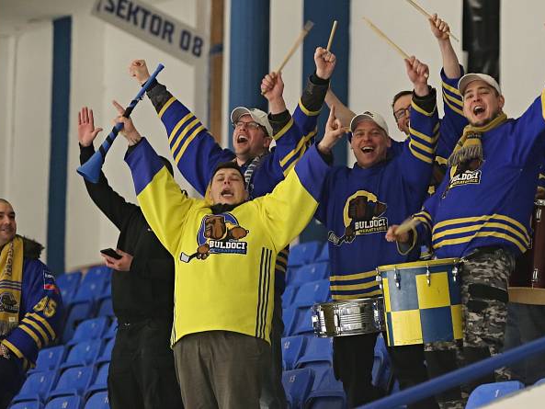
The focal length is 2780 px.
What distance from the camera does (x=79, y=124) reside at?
46.8 feet

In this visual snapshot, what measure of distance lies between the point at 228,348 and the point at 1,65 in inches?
858

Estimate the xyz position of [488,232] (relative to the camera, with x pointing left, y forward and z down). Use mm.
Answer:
(-945, 12168, 125)

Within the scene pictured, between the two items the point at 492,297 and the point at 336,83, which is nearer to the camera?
the point at 492,297

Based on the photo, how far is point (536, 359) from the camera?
521 inches

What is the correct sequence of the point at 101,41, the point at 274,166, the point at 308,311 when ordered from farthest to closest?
the point at 101,41, the point at 308,311, the point at 274,166

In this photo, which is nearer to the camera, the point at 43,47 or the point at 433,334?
the point at 433,334

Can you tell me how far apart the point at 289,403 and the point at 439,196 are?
2.56 metres

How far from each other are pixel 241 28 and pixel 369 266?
9403 millimetres

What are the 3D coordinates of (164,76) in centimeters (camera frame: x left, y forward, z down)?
(119, 3074, -141)

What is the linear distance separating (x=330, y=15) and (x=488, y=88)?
40.7ft

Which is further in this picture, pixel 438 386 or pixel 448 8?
pixel 448 8

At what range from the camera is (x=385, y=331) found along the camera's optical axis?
41.7 feet

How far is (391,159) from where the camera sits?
13834 mm

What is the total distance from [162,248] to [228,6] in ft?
45.4

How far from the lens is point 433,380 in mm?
9498

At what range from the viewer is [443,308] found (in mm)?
11942

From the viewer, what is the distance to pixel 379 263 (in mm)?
13334

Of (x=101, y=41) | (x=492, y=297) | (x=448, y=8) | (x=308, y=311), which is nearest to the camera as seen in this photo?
(x=492, y=297)

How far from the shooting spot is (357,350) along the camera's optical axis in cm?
1323

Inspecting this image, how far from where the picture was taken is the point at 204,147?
14.9m

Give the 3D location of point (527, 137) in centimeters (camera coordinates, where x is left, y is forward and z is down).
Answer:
(-113, 1235, -30)

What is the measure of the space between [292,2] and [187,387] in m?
14.2
